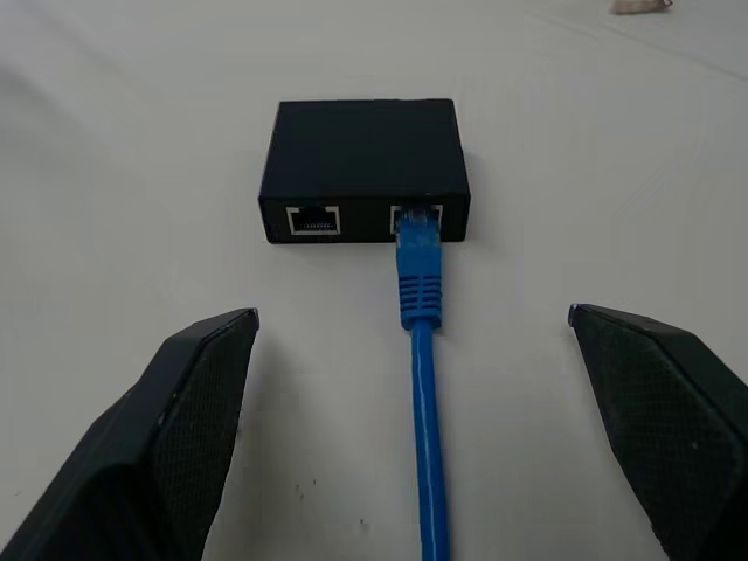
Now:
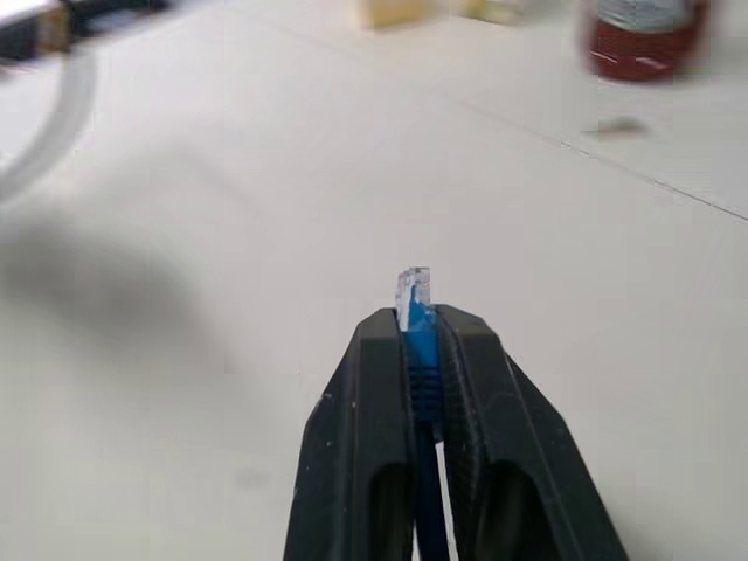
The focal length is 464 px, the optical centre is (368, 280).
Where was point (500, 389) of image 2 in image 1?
on the gripper
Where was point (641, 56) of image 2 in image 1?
out of view
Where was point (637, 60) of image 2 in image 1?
out of view
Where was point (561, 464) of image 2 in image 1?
on the gripper
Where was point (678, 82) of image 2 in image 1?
out of view
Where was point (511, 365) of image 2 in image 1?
on the gripper
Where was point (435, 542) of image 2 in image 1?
on the gripper
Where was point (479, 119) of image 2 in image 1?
out of view
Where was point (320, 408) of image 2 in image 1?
on the gripper
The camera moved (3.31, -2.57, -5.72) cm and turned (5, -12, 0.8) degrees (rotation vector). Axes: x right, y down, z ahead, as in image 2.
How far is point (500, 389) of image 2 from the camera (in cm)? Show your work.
Match in image 1: it moves with the camera, so can't triangulate
Depth by eye ≈ 6.7 cm
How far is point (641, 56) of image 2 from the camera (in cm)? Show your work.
Match in image 1: out of view, so can't triangulate
Depth by eye ≈ 27.6 cm
